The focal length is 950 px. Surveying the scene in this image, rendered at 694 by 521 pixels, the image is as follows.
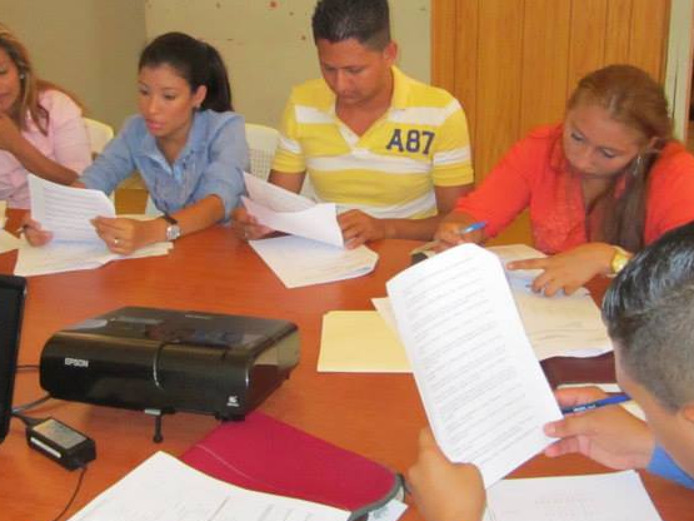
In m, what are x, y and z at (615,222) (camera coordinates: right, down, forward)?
(0.57, -0.08, 2.03)

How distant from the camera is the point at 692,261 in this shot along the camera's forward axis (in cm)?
93

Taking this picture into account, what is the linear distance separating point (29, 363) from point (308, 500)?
25.8 inches

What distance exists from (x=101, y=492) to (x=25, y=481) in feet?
0.39

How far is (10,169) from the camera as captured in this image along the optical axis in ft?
9.11

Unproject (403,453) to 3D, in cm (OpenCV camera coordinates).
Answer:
(8, 26, 132)

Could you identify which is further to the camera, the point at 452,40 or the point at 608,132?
the point at 452,40

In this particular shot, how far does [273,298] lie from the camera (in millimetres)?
1842

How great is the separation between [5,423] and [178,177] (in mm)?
1234

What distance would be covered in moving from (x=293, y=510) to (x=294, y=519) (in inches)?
0.8

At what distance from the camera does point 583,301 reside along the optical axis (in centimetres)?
177

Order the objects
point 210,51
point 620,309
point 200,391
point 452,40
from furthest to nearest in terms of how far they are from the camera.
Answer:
1. point 452,40
2. point 210,51
3. point 200,391
4. point 620,309

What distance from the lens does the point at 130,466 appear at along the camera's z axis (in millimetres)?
1299

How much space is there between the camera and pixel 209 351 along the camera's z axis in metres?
1.37

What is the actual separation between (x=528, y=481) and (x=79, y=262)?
117 cm

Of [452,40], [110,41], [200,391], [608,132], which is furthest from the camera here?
[110,41]

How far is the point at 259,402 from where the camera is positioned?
54.5 inches

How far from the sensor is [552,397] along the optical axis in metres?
1.27

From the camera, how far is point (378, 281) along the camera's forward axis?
1.92 metres

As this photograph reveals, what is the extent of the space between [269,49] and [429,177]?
2168 millimetres

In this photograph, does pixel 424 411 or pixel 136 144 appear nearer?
pixel 424 411

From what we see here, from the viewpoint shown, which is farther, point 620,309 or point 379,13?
point 379,13

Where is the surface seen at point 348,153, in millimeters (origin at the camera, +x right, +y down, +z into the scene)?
(3, -277, 2440)
